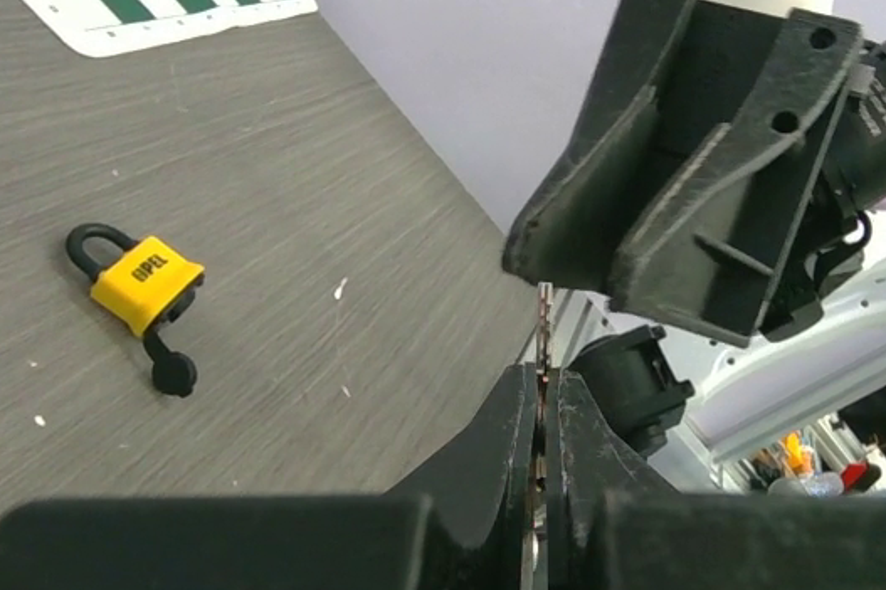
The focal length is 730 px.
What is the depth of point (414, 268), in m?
0.633
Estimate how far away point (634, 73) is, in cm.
21.1
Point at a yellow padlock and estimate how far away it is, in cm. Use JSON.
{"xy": [142, 288], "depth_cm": 37.9}
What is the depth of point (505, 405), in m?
0.115
